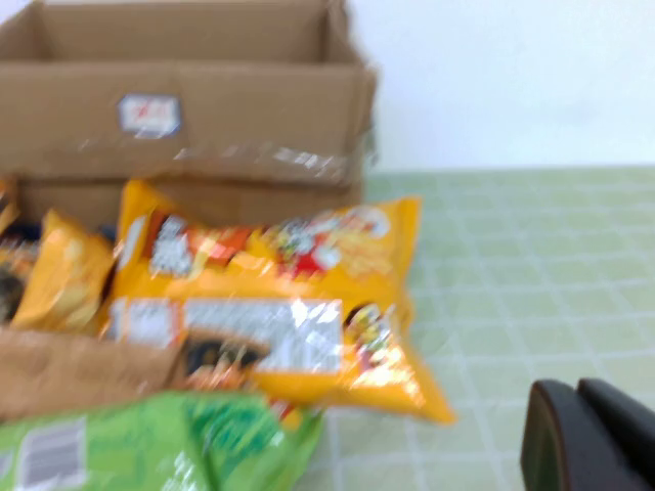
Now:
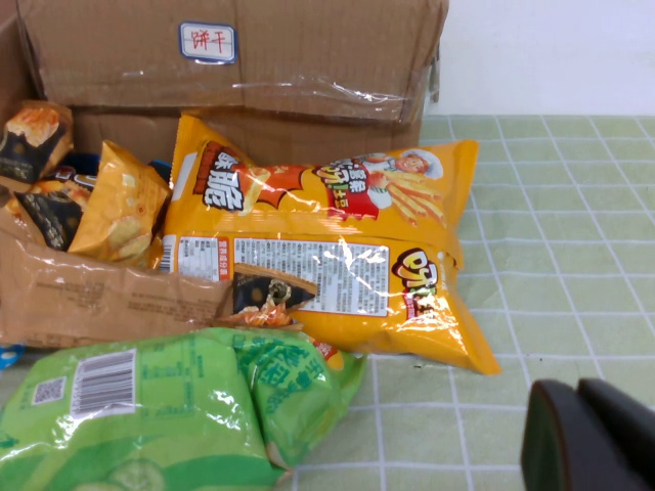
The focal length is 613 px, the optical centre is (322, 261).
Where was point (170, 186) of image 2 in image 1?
[116, 253]
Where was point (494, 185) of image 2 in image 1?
[440, 238]
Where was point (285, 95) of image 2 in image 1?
[229, 162]
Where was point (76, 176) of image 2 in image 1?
[22, 243]
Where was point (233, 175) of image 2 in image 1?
[182, 238]
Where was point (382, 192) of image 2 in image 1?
[330, 249]
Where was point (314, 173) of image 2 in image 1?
[262, 234]
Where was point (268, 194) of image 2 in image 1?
[217, 256]
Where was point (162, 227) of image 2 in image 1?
[110, 293]
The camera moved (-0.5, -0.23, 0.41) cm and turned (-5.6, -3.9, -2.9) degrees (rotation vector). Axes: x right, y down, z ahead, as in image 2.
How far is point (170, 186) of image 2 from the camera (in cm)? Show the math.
Same point in image 1: (116, 253)
Lens distortion: small
Without the rotation = (116, 253) rotated by (5.6, 3.9, 2.9) degrees = (162, 184)
Parallax in x = 162 − 170 = -8 px, too small to triangulate
Depth by eye ≈ 43.6 cm
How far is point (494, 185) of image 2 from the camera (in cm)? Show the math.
Same point in image 1: (440, 238)
Lens distortion: small
Without the rotation = (440, 238) rotated by (5.6, 3.9, 2.9) degrees = (488, 184)
Parallax in x = 488 − 494 = -6 px, too small to triangulate
Depth by eye ≈ 56.7 cm
